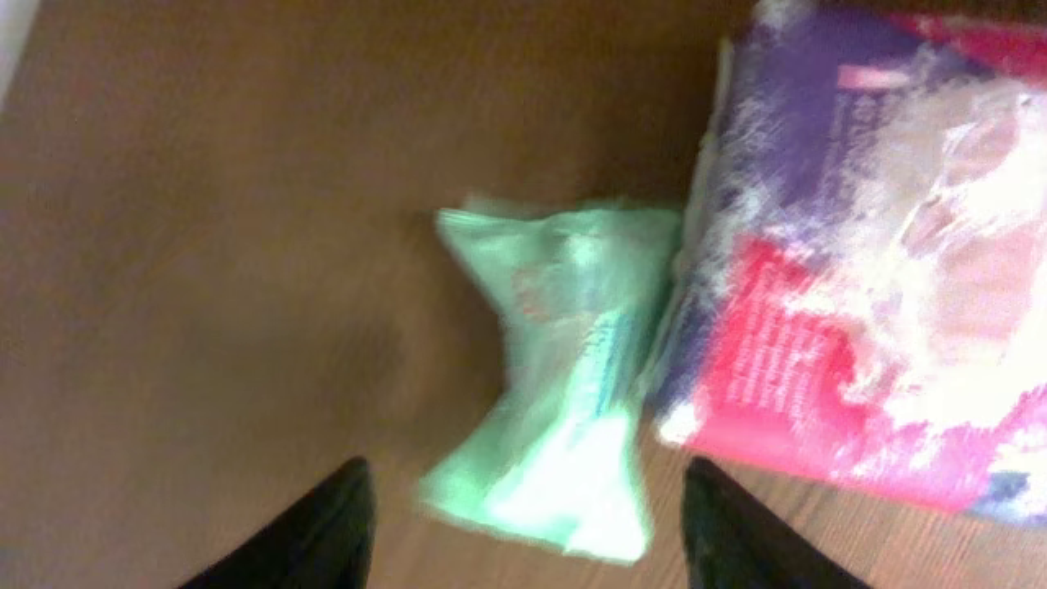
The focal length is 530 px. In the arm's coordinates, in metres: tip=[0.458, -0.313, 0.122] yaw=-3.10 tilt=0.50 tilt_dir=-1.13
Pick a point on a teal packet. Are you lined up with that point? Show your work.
Teal packet: at (540, 481)
Where the gripper would land: (569, 408)
Error right in the image: about -0.009 m
Error up in the image: about -0.025 m
Image right, in the arm's axes = (cos(yaw), sin(yaw)) = (cos(-3.10), sin(-3.10)) = (-0.999, -0.042)
Image up, in the arm's axes = (-sin(yaw), cos(yaw)) = (0.042, -0.999)
Move = error right * image right + error up * image up = -0.009 * (-0.999, -0.042) + (-0.025) * (0.042, -0.999) = (0.008, 0.025) m
Target = tip + move = (0.458, -0.313) + (0.008, 0.025) = (0.466, -0.288) m
Length of the move = sqrt(0.008^2 + 0.025^2) = 0.026 m
Lined up (within 0.02 m)? 0.026 >= 0.02, so no
